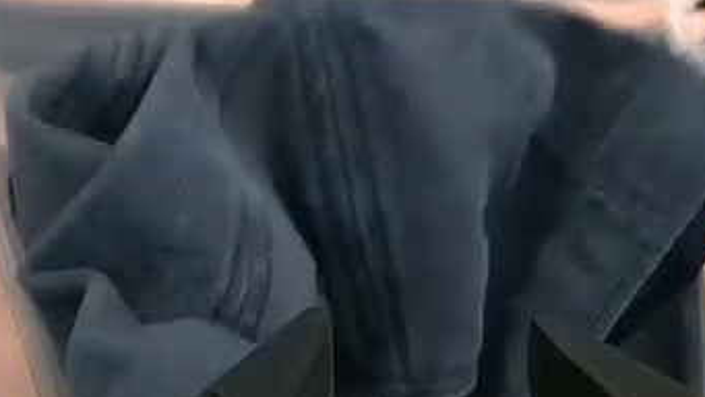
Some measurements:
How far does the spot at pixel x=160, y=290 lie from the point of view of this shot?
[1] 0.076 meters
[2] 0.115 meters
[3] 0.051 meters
2
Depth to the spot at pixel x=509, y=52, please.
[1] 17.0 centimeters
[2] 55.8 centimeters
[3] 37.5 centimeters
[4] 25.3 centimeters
1
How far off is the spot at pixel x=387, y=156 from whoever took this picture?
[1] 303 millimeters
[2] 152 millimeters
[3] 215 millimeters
2
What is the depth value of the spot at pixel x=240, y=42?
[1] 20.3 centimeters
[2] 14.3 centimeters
2
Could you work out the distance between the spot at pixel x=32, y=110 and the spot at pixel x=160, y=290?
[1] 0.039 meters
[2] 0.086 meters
1
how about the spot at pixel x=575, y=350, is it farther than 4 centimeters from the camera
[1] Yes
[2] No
1
